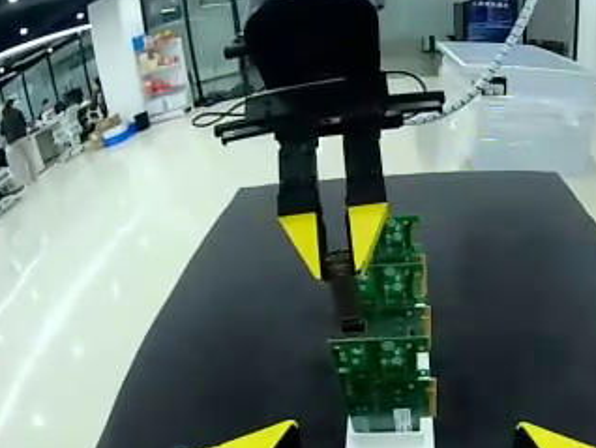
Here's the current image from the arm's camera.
Input: Report the depth value at the spot at pixel (143, 407).
Output: Close to 41.1 cm.
Input: Is the spot at pixel (400, 362) further back in the scene than the spot at pixel (516, 175)?
Output: No.
Input: Depth comparison between the spot at pixel (576, 75) and the spot at pixel (169, 49): which is farther?
Output: The spot at pixel (169, 49) lies farther out.
Input: Estimate the distance between the camera and the spot at pixel (523, 420).
Output: Maybe 28.8 cm.
